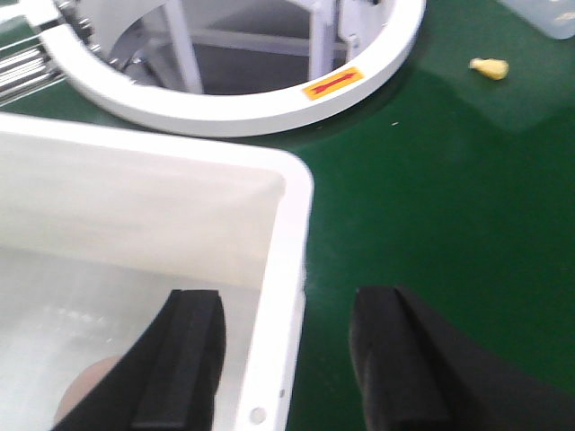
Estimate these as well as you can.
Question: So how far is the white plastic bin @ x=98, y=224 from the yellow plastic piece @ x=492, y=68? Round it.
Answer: A straight line from the white plastic bin @ x=98, y=224 to the yellow plastic piece @ x=492, y=68 would be 52 centimetres long.

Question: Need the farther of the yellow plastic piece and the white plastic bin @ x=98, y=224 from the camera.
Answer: Of the yellow plastic piece and the white plastic bin @ x=98, y=224, the camera is farther from the yellow plastic piece.

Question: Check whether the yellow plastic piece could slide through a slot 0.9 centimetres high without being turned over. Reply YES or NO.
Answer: NO

